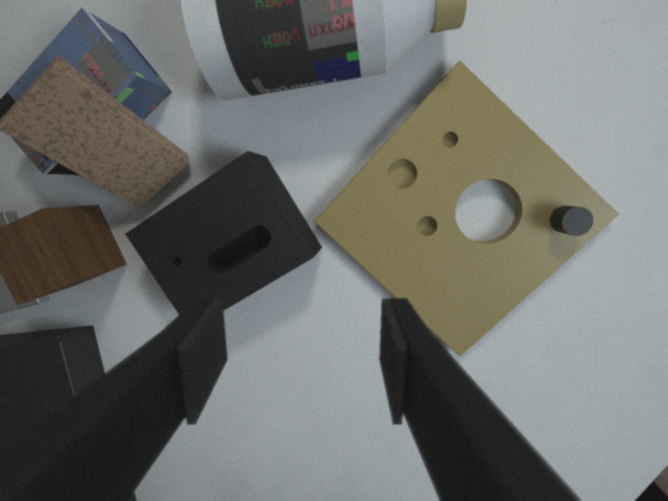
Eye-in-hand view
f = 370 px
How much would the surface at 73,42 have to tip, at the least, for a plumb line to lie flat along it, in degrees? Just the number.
90
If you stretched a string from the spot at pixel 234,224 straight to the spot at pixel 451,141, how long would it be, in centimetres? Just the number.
12.6
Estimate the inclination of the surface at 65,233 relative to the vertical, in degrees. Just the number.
0
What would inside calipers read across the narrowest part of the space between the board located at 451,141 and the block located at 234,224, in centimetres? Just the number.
0.5
